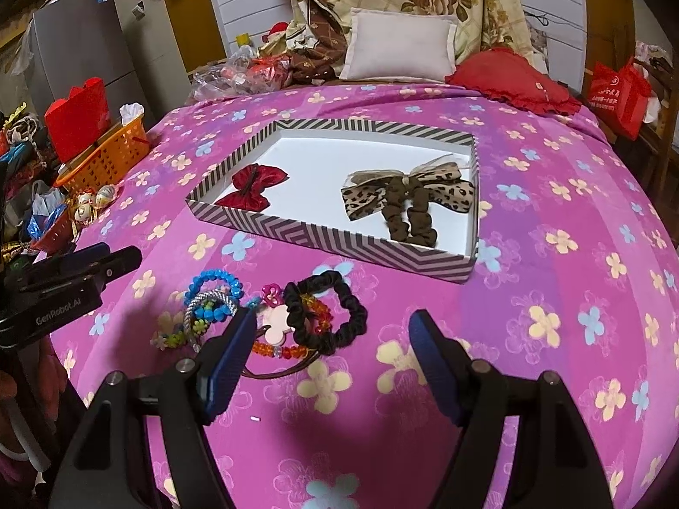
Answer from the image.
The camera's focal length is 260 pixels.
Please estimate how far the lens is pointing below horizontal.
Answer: Approximately 50°.
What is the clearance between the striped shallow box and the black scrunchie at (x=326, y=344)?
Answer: Approximately 2.0cm.
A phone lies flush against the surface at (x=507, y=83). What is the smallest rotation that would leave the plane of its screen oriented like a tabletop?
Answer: Approximately 33°.
